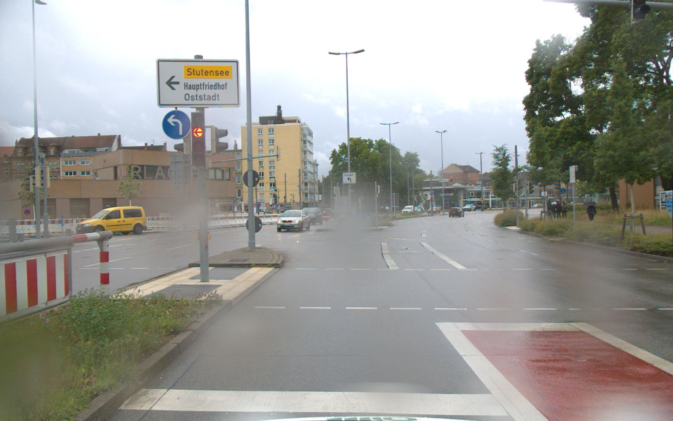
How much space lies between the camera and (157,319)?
724cm

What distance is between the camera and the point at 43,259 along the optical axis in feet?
21.3

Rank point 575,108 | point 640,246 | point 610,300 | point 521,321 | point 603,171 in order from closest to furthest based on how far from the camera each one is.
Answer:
point 521,321 < point 610,300 < point 640,246 < point 603,171 < point 575,108

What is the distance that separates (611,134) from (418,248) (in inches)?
328

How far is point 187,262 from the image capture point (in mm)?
16775

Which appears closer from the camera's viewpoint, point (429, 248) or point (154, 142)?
point (154, 142)

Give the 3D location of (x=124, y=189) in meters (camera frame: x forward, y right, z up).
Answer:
(49.82, -19.13, 1.43)

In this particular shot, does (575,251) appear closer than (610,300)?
No

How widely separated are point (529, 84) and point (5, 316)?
54.5 meters

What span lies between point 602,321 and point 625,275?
599 centimetres

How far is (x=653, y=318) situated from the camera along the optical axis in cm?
804

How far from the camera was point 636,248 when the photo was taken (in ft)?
64.2

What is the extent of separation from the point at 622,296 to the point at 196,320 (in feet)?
23.7

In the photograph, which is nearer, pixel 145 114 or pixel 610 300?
pixel 610 300

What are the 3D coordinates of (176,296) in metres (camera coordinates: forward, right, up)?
(9.72, -2.84, -1.47)

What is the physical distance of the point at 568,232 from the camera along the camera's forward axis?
2640 centimetres

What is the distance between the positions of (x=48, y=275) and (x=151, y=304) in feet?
5.23

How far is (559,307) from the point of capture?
899cm

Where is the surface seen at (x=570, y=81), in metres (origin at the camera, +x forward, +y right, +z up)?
(52.25, 21.06, 10.99)

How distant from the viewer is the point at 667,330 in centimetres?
722

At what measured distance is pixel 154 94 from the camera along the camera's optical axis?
39.3ft

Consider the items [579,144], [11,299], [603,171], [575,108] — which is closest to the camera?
[11,299]

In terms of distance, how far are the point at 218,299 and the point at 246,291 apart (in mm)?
2204
